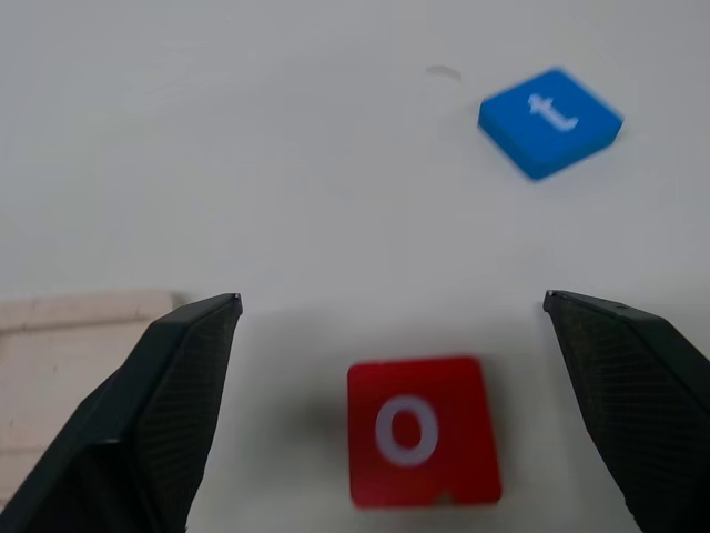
Which is closer: point <174, 386>, point <223, 359>?
[1] point <174, 386> [2] point <223, 359>
[1] point <174, 386>
please estimate depth for point <350, 331>
[1] 3.3 centimeters [2] 11.7 centimeters [3] 6.2 centimeters [4] 22.2 centimeters
[2] 11.7 centimeters
How far does point <350, 331> sit from point <166, 285>?
[1] 11.5 centimeters [2] 23.2 centimeters [3] 5.7 centimeters
[3] 5.7 centimeters
What distance separates point <166, 285> from the camera?
[1] 13.0 centimeters [2] 39.2 centimeters [3] 68.2 centimeters [4] 22.6 centimeters
[1] 13.0 centimeters
Give the 3D distance separating point <223, 359> and point <34, 416>.
[1] 6.6 centimeters [2] 10.4 centimeters [3] 16.3 centimeters
[1] 6.6 centimeters
What depth does the camera see point <63, 361> at?
[1] 107.3 centimeters [2] 12.2 centimeters [3] 25.1 centimeters [4] 51.9 centimeters
[2] 12.2 centimeters
How far back from the lens is point <34, 416>?
[1] 18.5 centimeters [2] 47.8 centimeters [3] 29.7 centimeters [4] 11.5 centimeters
[4] 11.5 centimeters
